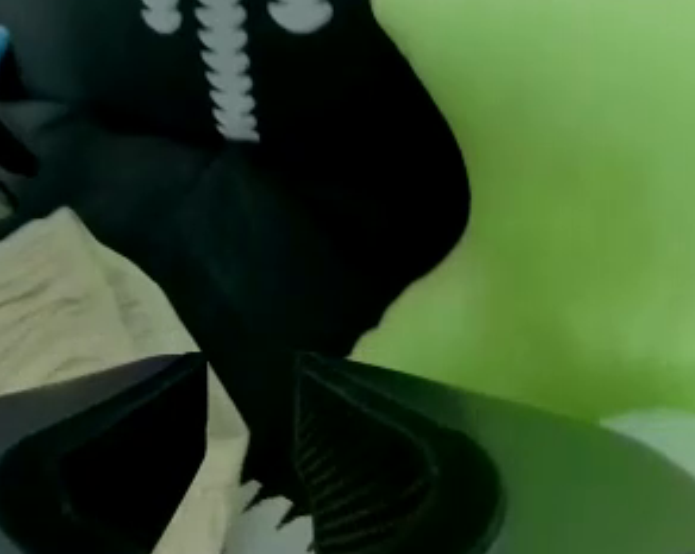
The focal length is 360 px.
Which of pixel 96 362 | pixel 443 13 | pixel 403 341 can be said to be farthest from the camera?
pixel 96 362

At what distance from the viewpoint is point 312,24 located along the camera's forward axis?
0.178m

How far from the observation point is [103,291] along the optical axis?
0.214 m

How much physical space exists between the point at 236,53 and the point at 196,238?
0.141 m

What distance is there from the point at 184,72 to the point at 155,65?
0.115ft

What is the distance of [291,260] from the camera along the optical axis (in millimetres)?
240

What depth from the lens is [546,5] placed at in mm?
89

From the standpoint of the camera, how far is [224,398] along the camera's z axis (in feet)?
0.626

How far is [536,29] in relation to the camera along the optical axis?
0.303ft

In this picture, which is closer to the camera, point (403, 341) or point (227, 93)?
point (403, 341)

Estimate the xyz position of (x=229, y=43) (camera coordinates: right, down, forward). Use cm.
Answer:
(-7.6, -16.0, 20.2)

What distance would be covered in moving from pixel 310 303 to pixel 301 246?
0.043 m

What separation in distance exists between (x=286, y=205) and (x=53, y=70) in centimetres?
35.1

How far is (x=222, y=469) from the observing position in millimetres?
171

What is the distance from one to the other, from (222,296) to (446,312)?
0.143 meters

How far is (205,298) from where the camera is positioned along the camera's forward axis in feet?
0.742

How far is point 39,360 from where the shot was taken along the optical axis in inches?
7.24

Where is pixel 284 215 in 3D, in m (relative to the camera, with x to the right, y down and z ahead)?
(-0.045, -0.044, 0.258)

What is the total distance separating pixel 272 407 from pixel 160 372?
0.393 feet

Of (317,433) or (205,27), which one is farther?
(205,27)

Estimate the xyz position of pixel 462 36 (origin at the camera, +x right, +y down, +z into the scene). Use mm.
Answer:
(44, -79, 107)

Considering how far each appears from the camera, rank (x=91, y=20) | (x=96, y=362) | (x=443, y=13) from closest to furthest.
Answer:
1. (x=443, y=13)
2. (x=96, y=362)
3. (x=91, y=20)
